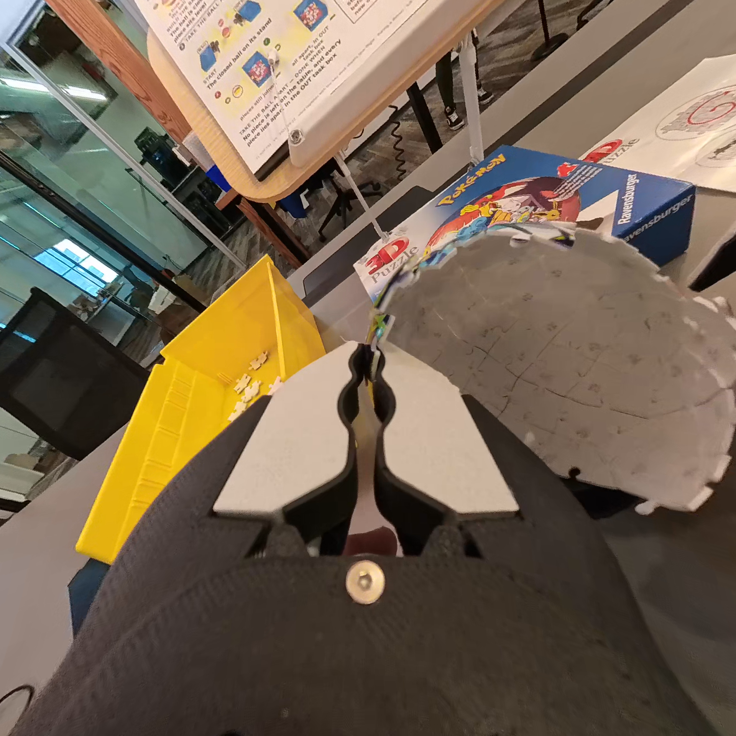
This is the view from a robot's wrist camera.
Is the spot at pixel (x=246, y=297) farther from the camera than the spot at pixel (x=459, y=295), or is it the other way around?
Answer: spot at pixel (x=246, y=297)
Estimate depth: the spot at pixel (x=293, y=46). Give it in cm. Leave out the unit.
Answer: 27.4
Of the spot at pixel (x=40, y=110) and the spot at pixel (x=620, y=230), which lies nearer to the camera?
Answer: spot at pixel (x=620, y=230)
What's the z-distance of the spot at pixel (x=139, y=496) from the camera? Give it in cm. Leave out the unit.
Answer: 28.4
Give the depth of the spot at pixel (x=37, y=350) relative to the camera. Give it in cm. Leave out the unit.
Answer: 91.3
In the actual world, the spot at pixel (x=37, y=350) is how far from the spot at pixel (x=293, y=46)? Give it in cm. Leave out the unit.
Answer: 113.6
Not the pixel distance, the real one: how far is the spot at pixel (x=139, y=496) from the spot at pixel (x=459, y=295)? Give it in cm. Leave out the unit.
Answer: 32.9
